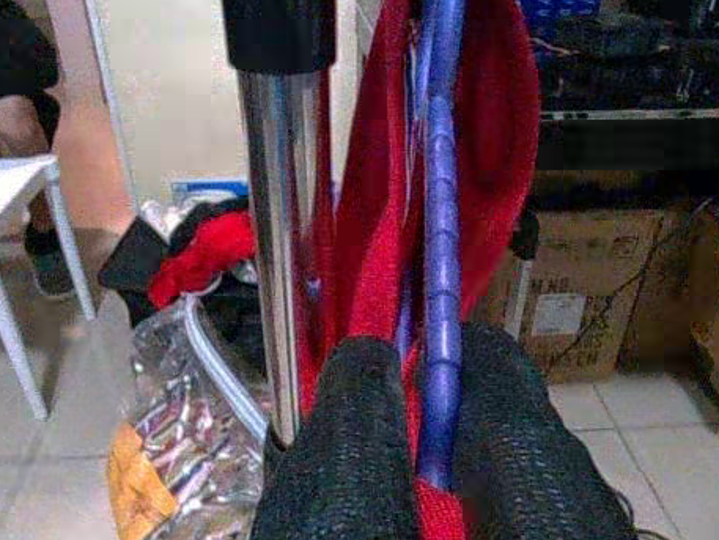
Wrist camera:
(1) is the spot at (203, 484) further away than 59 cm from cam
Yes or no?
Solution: yes
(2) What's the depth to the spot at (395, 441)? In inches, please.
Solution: around 2.5 in
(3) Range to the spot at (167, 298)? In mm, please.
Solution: around 1126 mm
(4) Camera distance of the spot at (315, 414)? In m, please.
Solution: around 0.068 m
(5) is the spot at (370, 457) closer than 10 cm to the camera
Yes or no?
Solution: yes
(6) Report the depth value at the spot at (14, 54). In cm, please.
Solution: around 121.6 cm
